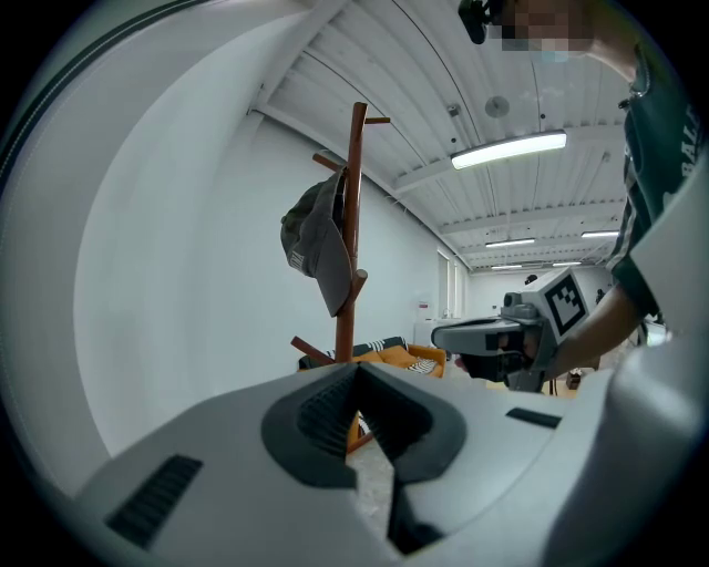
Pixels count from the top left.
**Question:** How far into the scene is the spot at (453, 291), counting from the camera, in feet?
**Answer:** roughly 15.1 feet

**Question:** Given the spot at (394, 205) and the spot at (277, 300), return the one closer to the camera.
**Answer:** the spot at (277, 300)

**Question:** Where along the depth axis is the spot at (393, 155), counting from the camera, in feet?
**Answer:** roughly 5.3 feet

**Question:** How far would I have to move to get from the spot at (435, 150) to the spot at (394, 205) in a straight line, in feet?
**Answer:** roughly 3.1 feet

